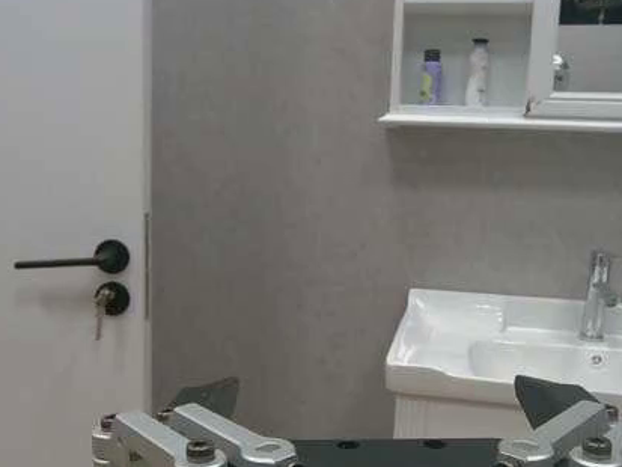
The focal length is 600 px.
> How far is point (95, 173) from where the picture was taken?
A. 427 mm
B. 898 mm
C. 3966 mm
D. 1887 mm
B
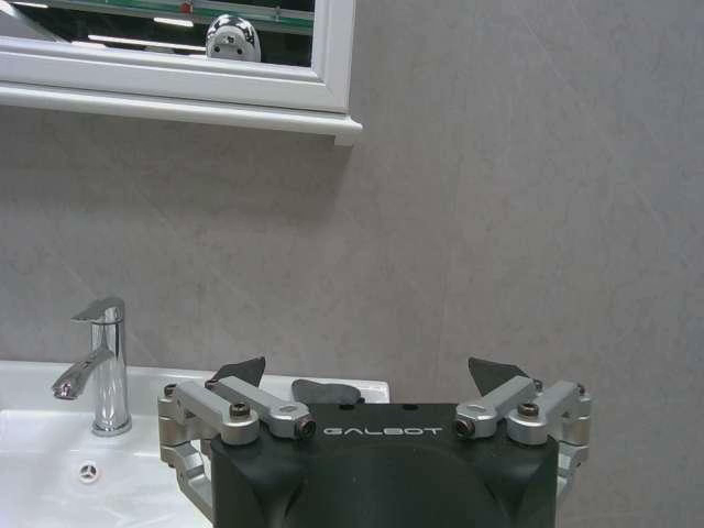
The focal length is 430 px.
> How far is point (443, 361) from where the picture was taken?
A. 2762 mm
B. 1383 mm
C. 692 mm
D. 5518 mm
C
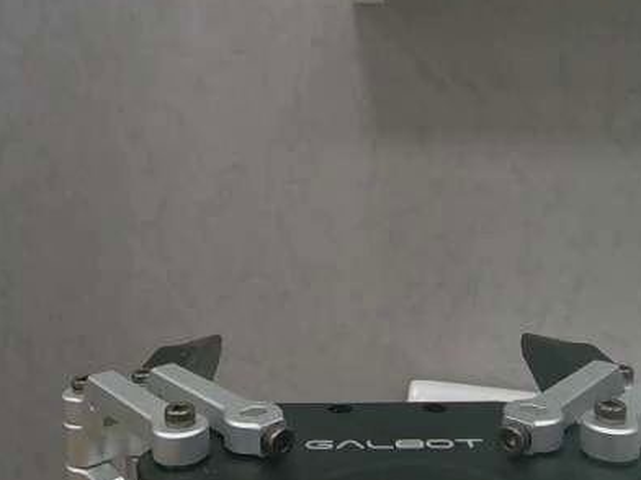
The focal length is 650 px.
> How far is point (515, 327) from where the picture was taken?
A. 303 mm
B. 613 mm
B
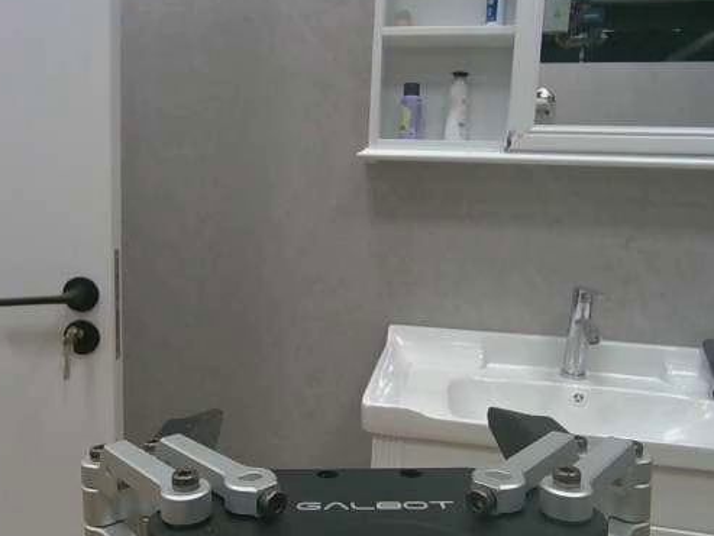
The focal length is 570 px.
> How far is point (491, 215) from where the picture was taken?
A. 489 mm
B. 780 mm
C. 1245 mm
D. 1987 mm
C
